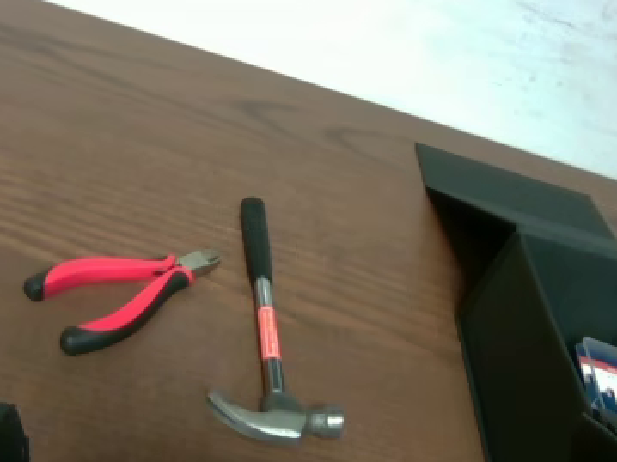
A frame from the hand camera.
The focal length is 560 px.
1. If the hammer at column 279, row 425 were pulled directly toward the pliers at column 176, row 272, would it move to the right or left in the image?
left
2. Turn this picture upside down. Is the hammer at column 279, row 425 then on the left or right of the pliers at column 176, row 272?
left
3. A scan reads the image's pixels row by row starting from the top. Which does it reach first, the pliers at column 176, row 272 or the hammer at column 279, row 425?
the pliers
